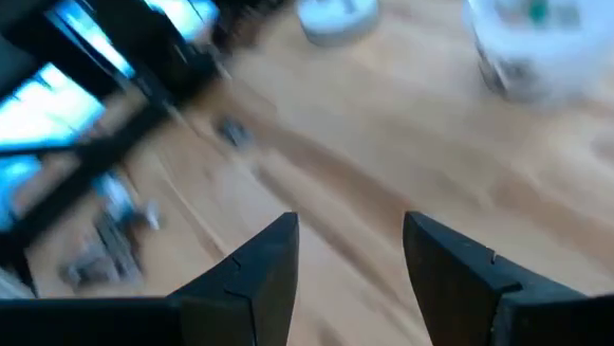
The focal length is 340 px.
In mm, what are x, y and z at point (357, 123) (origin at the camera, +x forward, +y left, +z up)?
(427, -64, 62)

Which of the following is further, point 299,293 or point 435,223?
point 299,293

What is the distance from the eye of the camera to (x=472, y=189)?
331 millimetres

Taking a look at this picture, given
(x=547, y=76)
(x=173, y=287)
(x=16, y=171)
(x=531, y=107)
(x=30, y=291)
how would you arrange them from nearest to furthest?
(x=547, y=76) < (x=531, y=107) < (x=173, y=287) < (x=30, y=291) < (x=16, y=171)

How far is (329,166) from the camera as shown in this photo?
1.349 ft

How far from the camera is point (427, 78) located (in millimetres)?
420

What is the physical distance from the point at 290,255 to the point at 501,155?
323 millimetres

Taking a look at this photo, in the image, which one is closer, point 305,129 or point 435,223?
point 435,223

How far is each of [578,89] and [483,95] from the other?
8.8cm

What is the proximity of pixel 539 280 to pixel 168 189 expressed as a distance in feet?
1.627

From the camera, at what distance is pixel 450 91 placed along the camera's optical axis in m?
0.398

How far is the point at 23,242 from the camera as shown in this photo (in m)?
0.536

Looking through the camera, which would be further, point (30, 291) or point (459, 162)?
point (30, 291)

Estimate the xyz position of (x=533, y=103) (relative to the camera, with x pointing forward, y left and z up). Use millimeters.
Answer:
(347, -239, 74)

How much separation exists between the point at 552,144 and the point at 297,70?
348 millimetres

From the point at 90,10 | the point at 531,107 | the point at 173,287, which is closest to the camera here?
the point at 531,107

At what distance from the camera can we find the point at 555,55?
0.884 ft

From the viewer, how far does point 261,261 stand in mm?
72

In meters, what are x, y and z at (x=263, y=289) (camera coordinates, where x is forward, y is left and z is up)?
(0.066, 0.008, -0.022)

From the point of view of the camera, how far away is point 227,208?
1.438 feet

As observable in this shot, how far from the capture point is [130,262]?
450mm

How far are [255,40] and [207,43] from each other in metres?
0.087

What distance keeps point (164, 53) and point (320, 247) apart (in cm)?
38.2
